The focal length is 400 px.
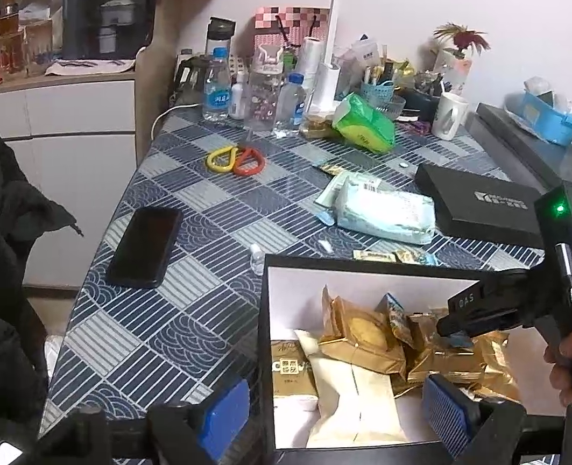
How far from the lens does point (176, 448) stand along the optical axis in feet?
0.241

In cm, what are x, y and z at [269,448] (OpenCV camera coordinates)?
(-1.5, 15.4, 26.0)

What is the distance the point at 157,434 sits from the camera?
0.258 ft

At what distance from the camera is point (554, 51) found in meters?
1.156

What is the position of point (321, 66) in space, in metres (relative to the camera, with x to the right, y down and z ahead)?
(0.081, -0.434, 0.984)

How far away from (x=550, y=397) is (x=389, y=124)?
706mm

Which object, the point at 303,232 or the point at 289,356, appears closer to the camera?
the point at 289,356

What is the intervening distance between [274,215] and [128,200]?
0.248m

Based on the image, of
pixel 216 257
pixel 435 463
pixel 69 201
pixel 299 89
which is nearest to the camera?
pixel 435 463

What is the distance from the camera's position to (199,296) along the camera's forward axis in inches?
19.39

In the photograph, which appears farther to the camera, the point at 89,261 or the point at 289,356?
the point at 89,261

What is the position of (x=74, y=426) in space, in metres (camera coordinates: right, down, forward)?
(-0.055, 0.046, 0.082)

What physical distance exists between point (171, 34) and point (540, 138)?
1.190 meters

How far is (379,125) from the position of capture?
87.4cm

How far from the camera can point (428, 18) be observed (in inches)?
44.80

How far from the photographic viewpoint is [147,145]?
104.2 centimetres

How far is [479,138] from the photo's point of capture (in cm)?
127.9

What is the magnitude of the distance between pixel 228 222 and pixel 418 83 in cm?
78.9

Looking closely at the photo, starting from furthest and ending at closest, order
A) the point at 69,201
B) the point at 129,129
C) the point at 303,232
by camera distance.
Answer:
the point at 69,201
the point at 129,129
the point at 303,232

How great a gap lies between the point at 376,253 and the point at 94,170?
807 millimetres

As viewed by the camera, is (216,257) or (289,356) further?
(216,257)

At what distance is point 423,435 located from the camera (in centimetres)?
35.8

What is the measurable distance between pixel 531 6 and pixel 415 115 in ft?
2.205
